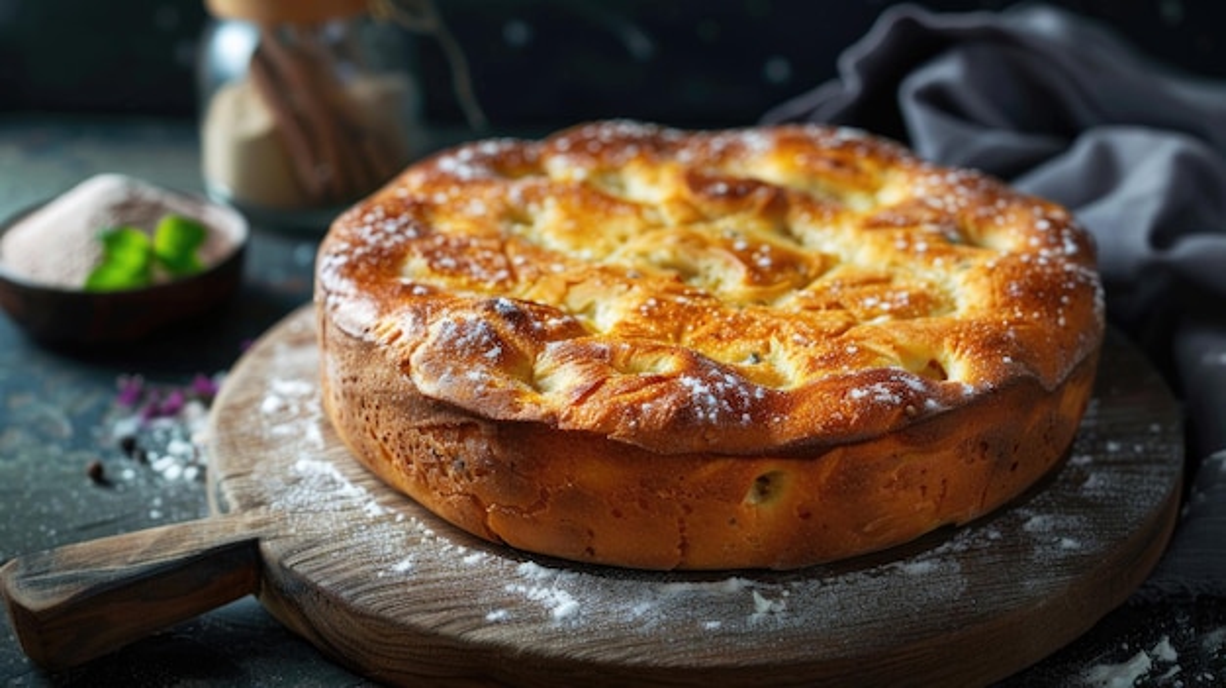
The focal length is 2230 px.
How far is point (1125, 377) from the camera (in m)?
0.73
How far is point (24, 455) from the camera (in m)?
0.73
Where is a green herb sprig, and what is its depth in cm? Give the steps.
Location: (147, 253)
Edges: (87, 277), (206, 234)
Apparent span = sqrt((206 - 87)**2 + (277 - 234)**2) = 127 px
Actual span ~ 4.5 cm
Depth = focal length * actual span / apparent span = 2230 * 4.5 / 127 = 79.0 cm
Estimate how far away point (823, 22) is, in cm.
97.0
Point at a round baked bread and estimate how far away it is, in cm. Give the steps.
Location: (704, 340)
Edges: (322, 334), (1097, 345)
Apparent span = sqrt((1097 - 322)**2 + (345 - 334)**2) = 775 px
Actual span ~ 22.5 cm
Depth = focal length * actual span / apparent span = 2230 * 22.5 / 775 = 64.7 cm
